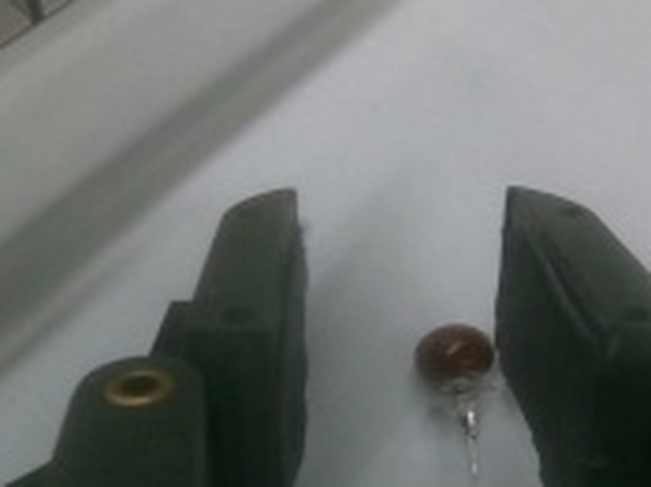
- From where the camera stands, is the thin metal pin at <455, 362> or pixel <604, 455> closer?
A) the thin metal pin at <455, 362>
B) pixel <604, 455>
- B)
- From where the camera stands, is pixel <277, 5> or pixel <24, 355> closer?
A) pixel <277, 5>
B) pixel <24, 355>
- B)
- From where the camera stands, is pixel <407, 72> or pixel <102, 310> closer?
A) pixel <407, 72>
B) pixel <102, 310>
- B)
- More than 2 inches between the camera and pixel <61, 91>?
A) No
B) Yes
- B)
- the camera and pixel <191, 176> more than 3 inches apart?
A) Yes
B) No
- A)
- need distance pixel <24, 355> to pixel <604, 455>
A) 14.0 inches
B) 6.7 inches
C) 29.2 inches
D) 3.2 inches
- D)
